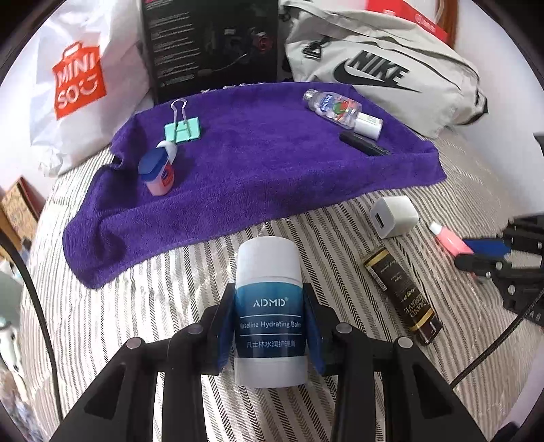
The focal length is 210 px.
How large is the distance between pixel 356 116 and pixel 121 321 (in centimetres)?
30.9

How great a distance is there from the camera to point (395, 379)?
0.051 m

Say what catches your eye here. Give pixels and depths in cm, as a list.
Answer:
- white-and-blue balm stick [268,306]: 8.9 cm
- purple towel [255,163]: 18.4 cm

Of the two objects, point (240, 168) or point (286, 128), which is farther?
point (286, 128)

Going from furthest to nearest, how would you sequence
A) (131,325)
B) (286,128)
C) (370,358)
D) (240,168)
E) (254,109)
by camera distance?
(254,109)
(286,128)
(240,168)
(131,325)
(370,358)

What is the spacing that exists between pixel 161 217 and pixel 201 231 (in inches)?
1.17

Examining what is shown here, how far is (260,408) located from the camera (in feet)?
0.285

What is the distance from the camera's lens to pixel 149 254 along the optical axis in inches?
5.41

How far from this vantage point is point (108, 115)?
0.622 ft

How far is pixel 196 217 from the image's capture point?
12.9 cm

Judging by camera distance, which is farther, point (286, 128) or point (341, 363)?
point (286, 128)

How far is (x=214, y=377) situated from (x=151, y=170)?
0.493 feet

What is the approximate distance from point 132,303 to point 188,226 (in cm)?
6.9

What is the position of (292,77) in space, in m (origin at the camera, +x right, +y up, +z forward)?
(0.047, 0.314, 0.323)

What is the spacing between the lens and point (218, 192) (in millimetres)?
123

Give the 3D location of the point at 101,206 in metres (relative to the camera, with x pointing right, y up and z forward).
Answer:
(-0.126, 0.022, 0.119)

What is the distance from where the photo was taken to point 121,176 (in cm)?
15.2

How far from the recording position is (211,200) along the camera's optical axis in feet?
0.407
